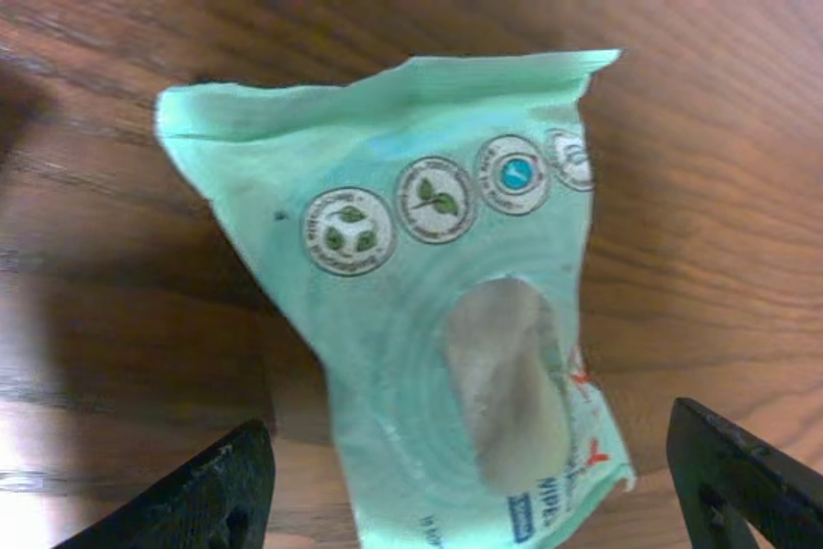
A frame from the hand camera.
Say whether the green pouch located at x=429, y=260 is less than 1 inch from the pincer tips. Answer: No.
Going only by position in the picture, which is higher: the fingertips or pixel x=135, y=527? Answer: The fingertips.
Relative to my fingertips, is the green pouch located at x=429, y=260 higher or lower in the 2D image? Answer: Higher.
